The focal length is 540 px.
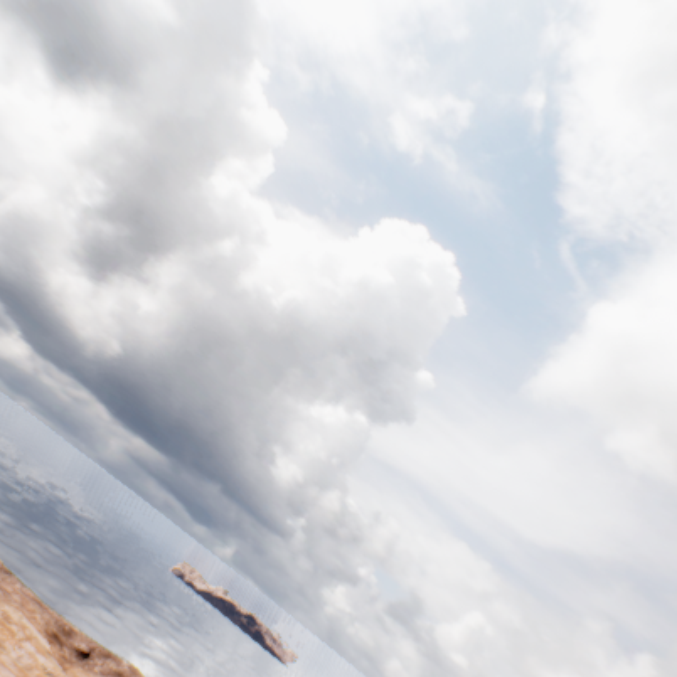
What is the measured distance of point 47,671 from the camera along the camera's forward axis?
3077cm

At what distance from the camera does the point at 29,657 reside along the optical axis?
3058cm

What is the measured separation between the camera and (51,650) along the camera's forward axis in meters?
35.0

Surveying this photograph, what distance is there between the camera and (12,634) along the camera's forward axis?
103 feet

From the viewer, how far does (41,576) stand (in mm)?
79101

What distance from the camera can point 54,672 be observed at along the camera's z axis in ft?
103

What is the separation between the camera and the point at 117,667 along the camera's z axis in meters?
43.6
